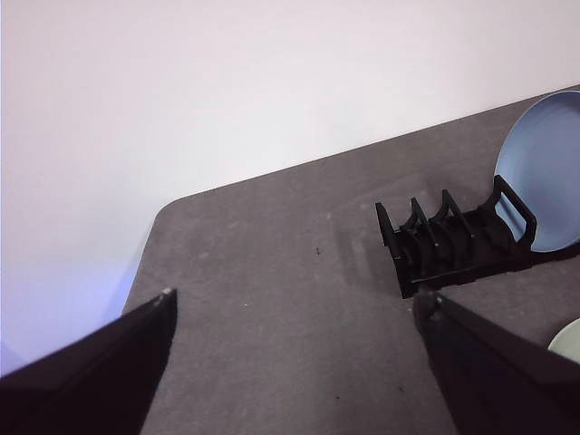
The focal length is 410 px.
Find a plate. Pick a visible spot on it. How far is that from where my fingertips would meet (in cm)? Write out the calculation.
Where the fingertips would meet: pixel (296, 301), depth ≈ 13.3 cm
Plate: pixel (538, 159), depth ≈ 56.7 cm
Forward = object depth - fingertip depth = 56.7 - 13.3 = 43.4 cm
Right of the fingertips ≈ 33.1 cm
Down from the fingertips ≈ -10.8 cm
Straight-line distance = √(forward² + right² + down²) = √(43.4² + 33.1² + (-10.8)²) = 55.6 cm
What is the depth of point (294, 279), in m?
0.646
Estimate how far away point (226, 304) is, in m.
0.647
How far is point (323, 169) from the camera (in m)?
0.859
